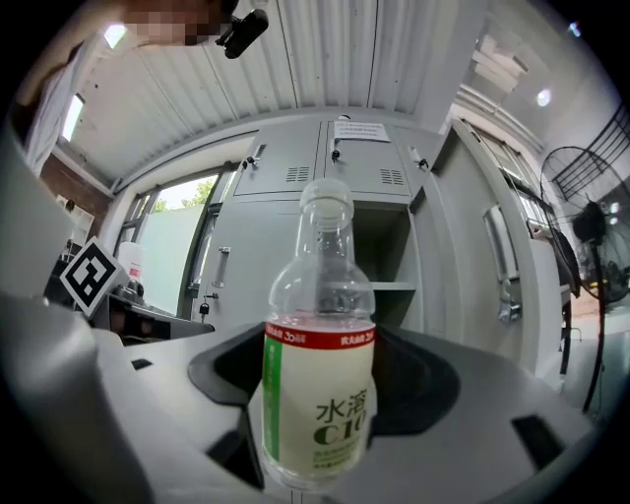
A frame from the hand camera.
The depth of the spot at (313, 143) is 477 mm.
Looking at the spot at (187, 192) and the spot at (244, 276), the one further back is the spot at (187, 192).
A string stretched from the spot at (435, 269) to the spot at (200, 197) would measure 2202 mm.
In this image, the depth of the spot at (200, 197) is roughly 1486 mm.
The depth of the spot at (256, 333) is 69 mm.
